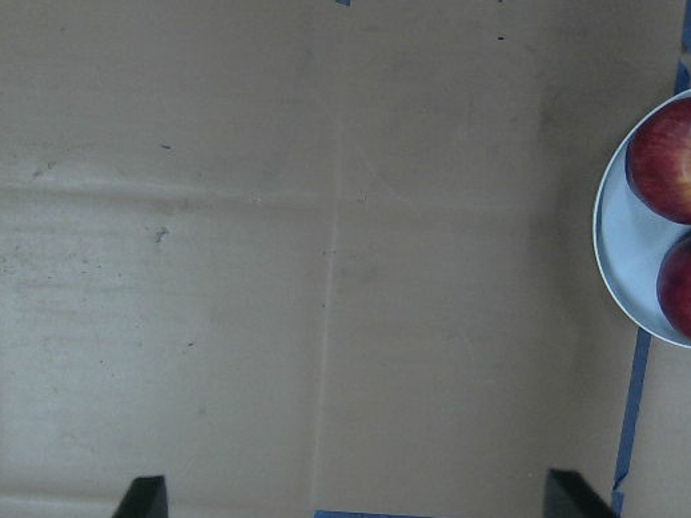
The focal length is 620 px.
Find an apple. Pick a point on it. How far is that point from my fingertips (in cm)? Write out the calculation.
Where the fingertips would meet: pixel (352, 489), depth ≈ 16.0 cm
Apple: pixel (678, 152), depth ≈ 35.7 cm
Ahead = object depth − fingertip depth = 35.7 − 16.0 = 19.7 cm
Right of the fingertips ≈ 20.4 cm
Down from the fingertips ≈ -12.4 cm
Straight-line distance = √(ahead² + right² + down²) = √(19.7² + 20.4² + (-12.4)²) = 31.0 cm
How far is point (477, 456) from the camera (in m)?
0.46
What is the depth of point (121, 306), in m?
0.44
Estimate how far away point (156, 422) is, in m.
0.45
